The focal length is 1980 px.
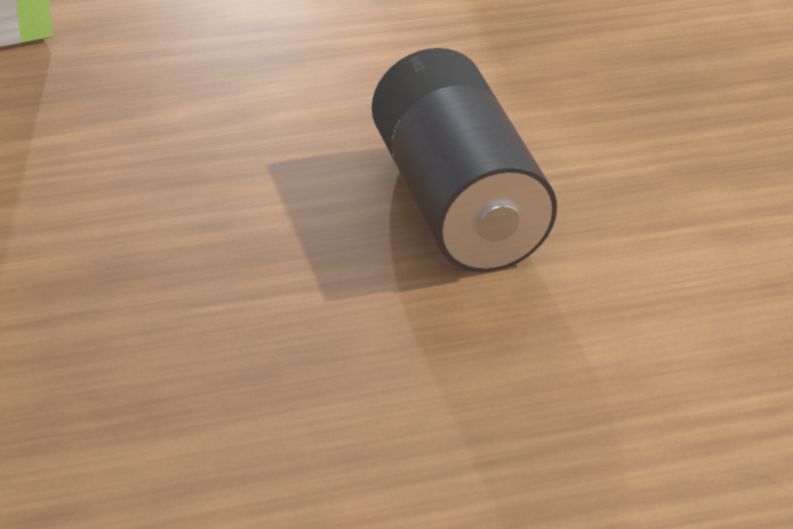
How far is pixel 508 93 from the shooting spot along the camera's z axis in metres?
0.59

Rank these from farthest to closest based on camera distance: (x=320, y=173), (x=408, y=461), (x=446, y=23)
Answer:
(x=446, y=23)
(x=320, y=173)
(x=408, y=461)

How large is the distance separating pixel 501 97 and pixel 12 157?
144mm

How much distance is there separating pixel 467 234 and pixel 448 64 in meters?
0.06

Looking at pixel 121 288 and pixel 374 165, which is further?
pixel 374 165

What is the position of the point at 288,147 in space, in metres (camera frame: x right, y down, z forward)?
(-0.031, -0.033, 0.567)

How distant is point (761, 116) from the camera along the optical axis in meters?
0.58

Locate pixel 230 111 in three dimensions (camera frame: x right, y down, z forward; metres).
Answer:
(-0.049, -0.045, 0.582)

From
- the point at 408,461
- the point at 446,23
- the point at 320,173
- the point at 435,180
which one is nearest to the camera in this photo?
the point at 408,461

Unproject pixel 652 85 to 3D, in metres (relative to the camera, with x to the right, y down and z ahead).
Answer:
(0.077, -0.054, 0.593)

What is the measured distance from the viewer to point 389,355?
0.49 m

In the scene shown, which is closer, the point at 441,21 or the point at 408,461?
the point at 408,461

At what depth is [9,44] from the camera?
60.7 centimetres

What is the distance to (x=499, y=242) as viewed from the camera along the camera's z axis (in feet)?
1.69

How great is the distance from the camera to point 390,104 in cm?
54.0

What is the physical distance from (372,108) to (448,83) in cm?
2.8

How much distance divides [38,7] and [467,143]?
165 millimetres

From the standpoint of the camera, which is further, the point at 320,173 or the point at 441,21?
the point at 441,21

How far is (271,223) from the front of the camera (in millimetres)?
538

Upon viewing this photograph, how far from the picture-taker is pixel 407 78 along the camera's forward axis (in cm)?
53.9

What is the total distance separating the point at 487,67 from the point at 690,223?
0.10 metres

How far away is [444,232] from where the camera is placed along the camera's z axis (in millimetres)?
508

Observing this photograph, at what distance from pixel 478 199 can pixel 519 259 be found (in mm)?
25
